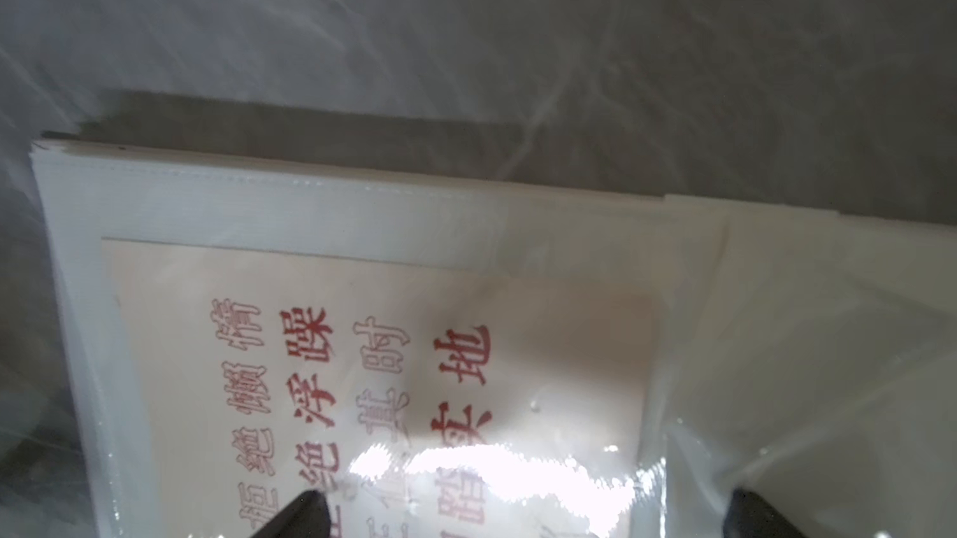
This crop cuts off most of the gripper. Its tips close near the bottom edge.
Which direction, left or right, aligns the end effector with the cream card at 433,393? Left
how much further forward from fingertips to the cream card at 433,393 24 millimeters
